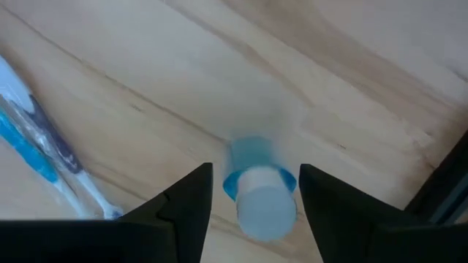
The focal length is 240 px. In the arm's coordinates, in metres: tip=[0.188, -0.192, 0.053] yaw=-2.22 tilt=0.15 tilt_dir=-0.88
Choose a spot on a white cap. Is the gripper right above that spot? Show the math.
White cap: at (267, 212)
Spot straight below the gripper: (257, 172)
Offset right in the image ~ 0.001 m
Offset up in the image ~ -0.007 m
Image right, in the arm's axes = (cos(yaw), sin(yaw)) = (cos(-2.22), sin(-2.22)) = (-0.605, -0.797)
Image up, in the arm's axes = (-sin(yaw), cos(yaw)) = (0.797, -0.605)
Move = offset right * image right + offset up * image up = 0.001 * (-0.605, -0.797) + (-0.007) * (0.797, -0.605) = (-0.006, 0.003) m
Goal = tip + move = (0.188, -0.192) + (-0.006, 0.003) = (0.182, -0.189) m
Length of the move = sqrt((-0.006)**2 + 0.003**2) = 0.007 m
Lined up (within 0.02 m)? 0.007 < 0.02, so yes
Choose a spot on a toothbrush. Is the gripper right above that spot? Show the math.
Toothbrush: at (17, 94)
Spot straight below the gripper: (257, 172)
Offset right in the image ~ -0.155 m
Offset up in the image ~ 0.032 m
Image right, in the arm's axes = (cos(yaw), sin(yaw)) = (cos(-2.22), sin(-2.22)) = (-0.605, -0.797)
Image up, in the arm's axes = (-sin(yaw), cos(yaw)) = (0.797, -0.605)
Move = offset right * image right + offset up * image up = -0.155 * (-0.605, -0.797) + 0.032 * (0.797, -0.605) = (0.119, 0.104) m
Goal = tip + move = (0.188, -0.192) + (0.119, 0.104) = (0.307, -0.088) m
Length of the move = sqrt(0.119**2 + 0.104**2) = 0.158 m
Lined up (within 0.02 m)? 0.158 >= 0.02, so no
